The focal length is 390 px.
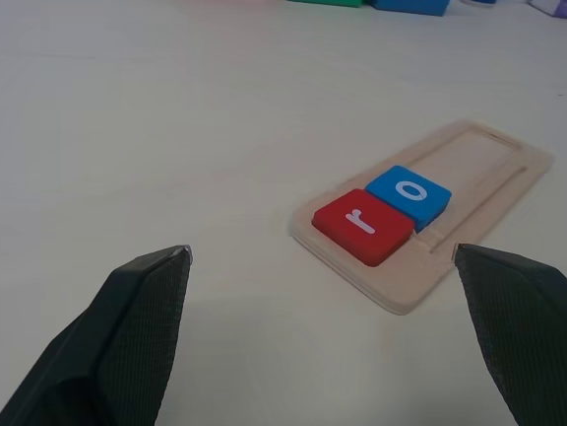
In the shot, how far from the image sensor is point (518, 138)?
255 millimetres

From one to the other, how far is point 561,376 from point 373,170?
0.153 m

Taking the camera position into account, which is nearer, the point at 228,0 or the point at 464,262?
the point at 464,262

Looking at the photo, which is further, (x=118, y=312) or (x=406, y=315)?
(x=406, y=315)

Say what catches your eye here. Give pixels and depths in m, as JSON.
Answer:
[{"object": "long light-wood tray", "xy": [473, 177], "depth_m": 0.212}]

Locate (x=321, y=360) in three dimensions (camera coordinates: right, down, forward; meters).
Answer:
(0.012, 0.046, 0.120)

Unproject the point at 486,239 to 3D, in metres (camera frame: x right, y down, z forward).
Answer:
(0.095, 0.012, 0.177)

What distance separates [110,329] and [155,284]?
0.015 meters

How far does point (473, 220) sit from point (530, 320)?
0.122m

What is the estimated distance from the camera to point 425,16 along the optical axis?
0.496 meters

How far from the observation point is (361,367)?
0.119 metres

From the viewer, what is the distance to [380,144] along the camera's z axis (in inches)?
9.11

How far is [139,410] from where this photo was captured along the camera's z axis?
68mm

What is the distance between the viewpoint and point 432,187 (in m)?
0.187

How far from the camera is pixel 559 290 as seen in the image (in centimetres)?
6.9

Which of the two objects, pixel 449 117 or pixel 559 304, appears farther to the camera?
pixel 449 117

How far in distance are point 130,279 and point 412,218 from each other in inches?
5.11

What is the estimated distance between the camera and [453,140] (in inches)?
9.64
